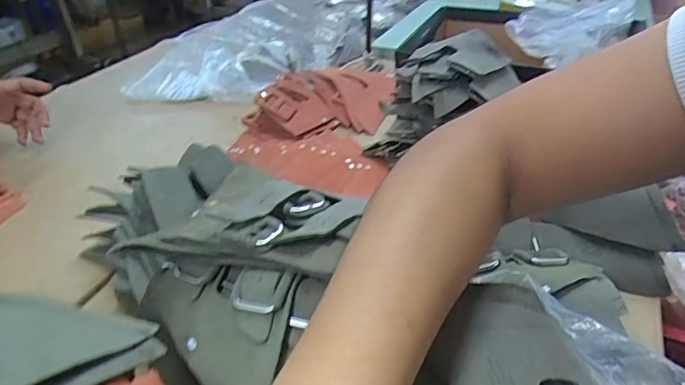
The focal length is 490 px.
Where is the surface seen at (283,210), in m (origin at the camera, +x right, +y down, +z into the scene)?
(-0.051, 0.015, 0.424)

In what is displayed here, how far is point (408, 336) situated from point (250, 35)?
113.2 centimetres

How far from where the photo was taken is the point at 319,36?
1.166 m

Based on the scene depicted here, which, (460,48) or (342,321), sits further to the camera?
(460,48)

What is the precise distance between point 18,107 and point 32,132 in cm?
4.1

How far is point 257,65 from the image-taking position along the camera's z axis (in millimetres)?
914

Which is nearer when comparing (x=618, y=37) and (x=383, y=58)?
(x=618, y=37)

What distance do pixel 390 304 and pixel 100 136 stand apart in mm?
725

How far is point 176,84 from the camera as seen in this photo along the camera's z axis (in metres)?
0.906

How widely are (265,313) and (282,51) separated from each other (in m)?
0.710

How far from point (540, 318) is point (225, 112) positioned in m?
0.672

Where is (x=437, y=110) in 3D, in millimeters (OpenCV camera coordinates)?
(112, -97, 577)

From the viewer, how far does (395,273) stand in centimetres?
20.8

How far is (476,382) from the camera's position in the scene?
240 mm

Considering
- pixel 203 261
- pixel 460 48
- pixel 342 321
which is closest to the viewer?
pixel 342 321

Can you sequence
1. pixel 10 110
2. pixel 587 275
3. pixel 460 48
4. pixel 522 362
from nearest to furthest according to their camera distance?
pixel 522 362
pixel 587 275
pixel 460 48
pixel 10 110

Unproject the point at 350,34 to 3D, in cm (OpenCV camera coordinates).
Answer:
(1.7, -32.7, 100.8)

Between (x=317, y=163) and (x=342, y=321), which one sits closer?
(x=342, y=321)

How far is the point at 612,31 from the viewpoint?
29.72 inches

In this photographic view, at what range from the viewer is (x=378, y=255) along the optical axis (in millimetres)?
214

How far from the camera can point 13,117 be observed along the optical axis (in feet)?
2.437

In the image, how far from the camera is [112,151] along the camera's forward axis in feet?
2.561

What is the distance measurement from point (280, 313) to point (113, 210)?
0.255 meters
